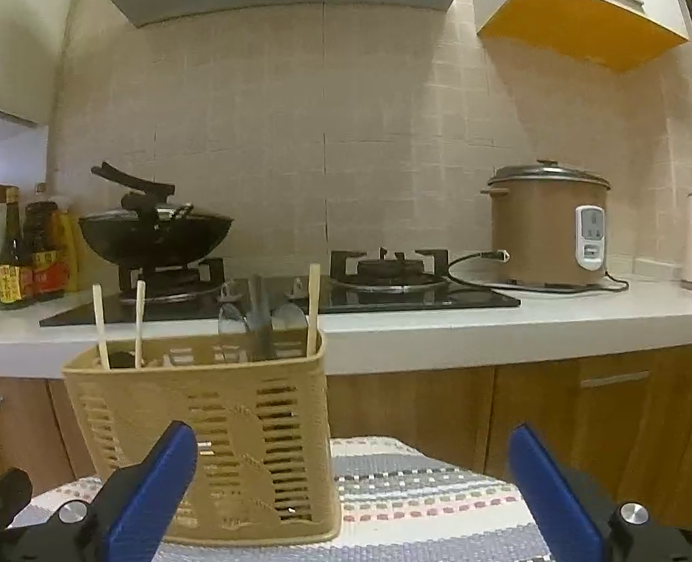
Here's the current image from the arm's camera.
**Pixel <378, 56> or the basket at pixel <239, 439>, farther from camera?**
pixel <378, 56>

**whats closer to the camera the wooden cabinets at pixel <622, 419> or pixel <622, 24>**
wooden cabinets at pixel <622, 419>

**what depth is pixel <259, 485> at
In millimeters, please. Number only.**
241

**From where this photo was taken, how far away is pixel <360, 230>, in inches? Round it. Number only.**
40

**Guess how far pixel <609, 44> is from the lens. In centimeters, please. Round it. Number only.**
86

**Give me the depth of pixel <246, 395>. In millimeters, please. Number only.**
228

